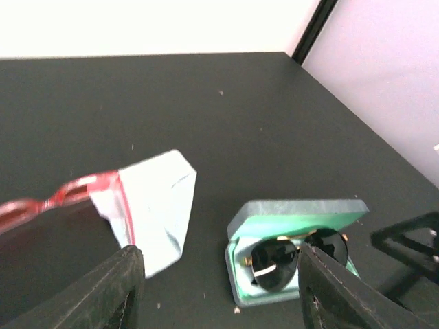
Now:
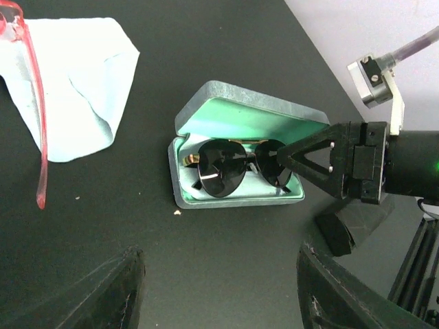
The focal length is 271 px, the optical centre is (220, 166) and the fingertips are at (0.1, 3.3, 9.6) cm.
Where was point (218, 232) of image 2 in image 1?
[276, 327]
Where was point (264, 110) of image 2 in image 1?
[298, 214]
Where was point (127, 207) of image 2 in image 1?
[196, 311]
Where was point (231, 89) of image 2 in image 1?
[265, 206]
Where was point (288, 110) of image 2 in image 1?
[322, 209]
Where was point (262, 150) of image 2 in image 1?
[313, 239]
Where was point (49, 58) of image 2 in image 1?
[134, 195]
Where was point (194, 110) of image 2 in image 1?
[239, 224]
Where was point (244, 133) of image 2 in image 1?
[293, 227]
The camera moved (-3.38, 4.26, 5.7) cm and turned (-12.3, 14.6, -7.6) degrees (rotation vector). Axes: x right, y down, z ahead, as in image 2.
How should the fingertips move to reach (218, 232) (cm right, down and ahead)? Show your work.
Match in image 1: (276, 327)
Lens distortion: small
With the camera's turn undone = (276, 327) rotated by (12.3, -14.6, 7.6) degrees = (188, 256)
Parallax in x = 188 - 218 = -30 px
Pixels from centre = 188 - 220 = -32 px
Depth = (focal length × move right - pixels from centre × move ahead) / parallax = (271 × (-3.38) - (-32) × 5.7) / (-30) = (-915.98 - (-182.4)) / (-30) = -733.58 / (-30) = 24.5 cm
Right of the camera = (x - centre x) × depth / focal length = (218 - 220) × 24.5 / 271 = -0.2 cm
Down from the camera = (y - centre y) × depth / focal length = (232 - 166) × 24.5 / 271 = 6.0 cm
Offset = (right, down, depth) - fingertips = (-0.2, 6.0, 24.5) - (0.1, 3.3, 9.6) = (-0.3, 2.7, 14.9) cm
Between the fingers? no
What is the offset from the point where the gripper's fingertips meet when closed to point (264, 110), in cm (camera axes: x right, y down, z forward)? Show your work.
Match in image 1: (298, 214)
Lens distortion: small
With the camera's turn undone = (298, 214) rotated by (12.3, -14.6, 7.6) degrees = (223, 159)
Parallax in y = 159 - 110 = 49 px
Pixels from centre = 159 - 166 = -7 px
Depth = (focal length × move down - pixels from centre × move ahead) / parallax = (271 × 4.26 - (-7) × 5.7) / 49 = (1154.46 - (-39.9)) / 49 = 1194.36 / 49 = 24.4 cm
Right of the camera = (x - centre x) × depth / focal length = (264 - 220) × 24.4 / 271 = 4.0 cm
Down from the camera = (y - centre y) × depth / focal length = (110 - 166) × 24.4 / 271 = -5.0 cm
Offset = (right, down, depth) - fingertips = (4.0, -5.0, 24.4) - (0.1, 3.3, 9.6) = (3.9, -8.3, 14.8) cm
Between the fingers? no
